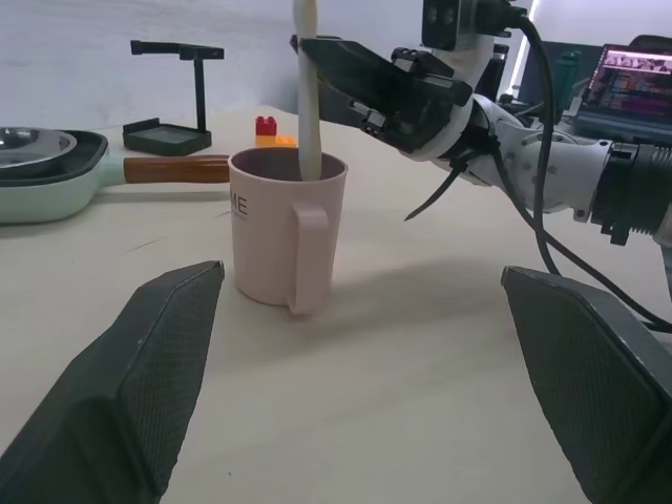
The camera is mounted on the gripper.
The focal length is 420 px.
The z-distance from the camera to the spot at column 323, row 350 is 25 centimetres.
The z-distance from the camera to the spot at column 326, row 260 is 26 centimetres.
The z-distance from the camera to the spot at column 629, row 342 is 6 centimetres.
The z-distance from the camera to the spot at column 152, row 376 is 6 centimetres.
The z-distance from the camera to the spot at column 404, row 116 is 27 centimetres.
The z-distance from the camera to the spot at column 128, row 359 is 6 centimetres.
